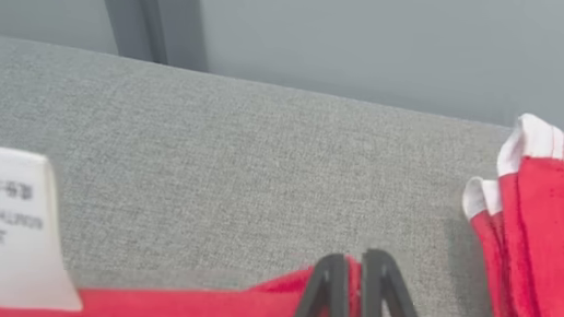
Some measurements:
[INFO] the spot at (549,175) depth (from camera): 18.1 cm
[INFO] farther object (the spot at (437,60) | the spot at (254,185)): the spot at (437,60)
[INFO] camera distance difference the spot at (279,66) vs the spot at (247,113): 33.1 cm
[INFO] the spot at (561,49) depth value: 48.9 cm
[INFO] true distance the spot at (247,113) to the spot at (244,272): 9.5 cm
